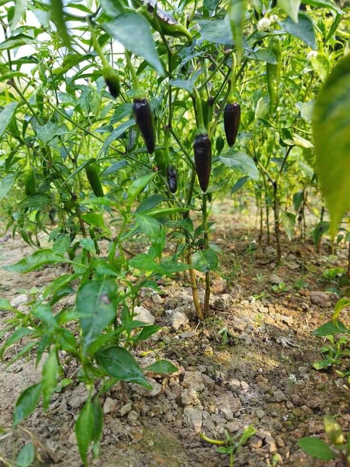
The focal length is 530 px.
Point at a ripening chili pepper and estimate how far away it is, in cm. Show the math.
Pixel: (202, 149)
Edge pixels: (195, 88), (205, 192)
Size in the image = sqrt((205 - 195)^2 + (192 - 88)^2) = 104 px
Actual size ≈ 9.0 cm
Depth = focal length * actual size / size in the image = 530 * 9.0 / 104 = 45.9 cm
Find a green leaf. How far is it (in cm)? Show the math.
Pixel: (95, 308)
Edge pixels: (85, 355), (102, 280)
Size in the image = sqrt((102 - 85)^2 + (355 - 280)^2) = 77 px
Actual size ≈ 5.2 cm
Depth = focal length * actual size / size in the image = 530 * 5.2 / 77 = 35.8 cm
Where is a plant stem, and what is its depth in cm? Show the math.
Pixel: (205, 247)
Edge pixels: (204, 193), (207, 315)
Size in the image = sqrt((207 - 204)^2 + (315 - 193)^2) = 122 px
Actual size ≈ 13.0 cm
Depth = focal length * actual size / size in the image = 530 * 13.0 / 122 = 56.5 cm
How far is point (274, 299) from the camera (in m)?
0.67
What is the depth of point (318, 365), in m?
0.52
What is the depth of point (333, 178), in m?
0.31
